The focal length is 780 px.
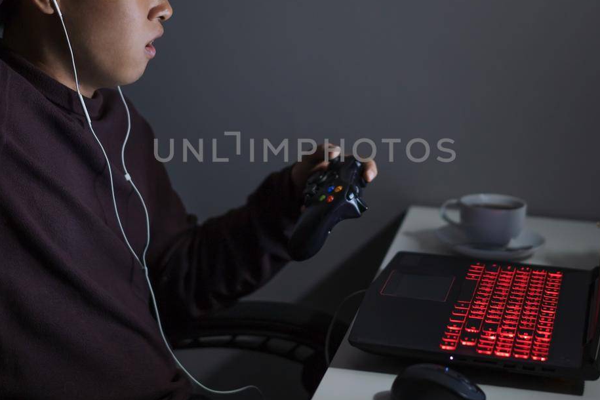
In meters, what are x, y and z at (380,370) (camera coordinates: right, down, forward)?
(0.09, 0.19, 0.90)

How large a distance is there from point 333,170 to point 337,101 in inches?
16.8

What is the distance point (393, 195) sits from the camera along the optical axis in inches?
60.8

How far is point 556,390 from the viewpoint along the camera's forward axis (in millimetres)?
855

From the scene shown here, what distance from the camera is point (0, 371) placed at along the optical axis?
930mm

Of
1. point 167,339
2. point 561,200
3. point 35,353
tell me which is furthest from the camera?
point 561,200

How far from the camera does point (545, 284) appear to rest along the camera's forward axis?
1079 mm

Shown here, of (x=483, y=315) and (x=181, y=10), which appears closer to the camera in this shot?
(x=483, y=315)

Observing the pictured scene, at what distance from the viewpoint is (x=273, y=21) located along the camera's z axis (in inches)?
59.2

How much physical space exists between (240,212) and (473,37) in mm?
540

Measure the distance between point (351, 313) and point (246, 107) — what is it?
488 mm

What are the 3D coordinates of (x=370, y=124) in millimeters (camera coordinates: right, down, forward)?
(138, -147, 1511)

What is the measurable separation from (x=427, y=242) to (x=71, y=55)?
658 mm

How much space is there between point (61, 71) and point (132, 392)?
0.45 meters

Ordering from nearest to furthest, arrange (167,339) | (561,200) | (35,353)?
1. (35,353)
2. (167,339)
3. (561,200)

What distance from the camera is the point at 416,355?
879 millimetres

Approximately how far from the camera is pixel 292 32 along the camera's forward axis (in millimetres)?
1499

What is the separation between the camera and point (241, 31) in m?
1.52

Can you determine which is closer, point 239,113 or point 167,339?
point 167,339

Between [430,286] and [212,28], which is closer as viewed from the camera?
[430,286]

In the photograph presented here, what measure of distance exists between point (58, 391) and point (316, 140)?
756 mm

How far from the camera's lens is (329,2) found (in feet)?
4.81

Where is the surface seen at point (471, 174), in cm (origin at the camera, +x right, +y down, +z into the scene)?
(33, -5, 150)
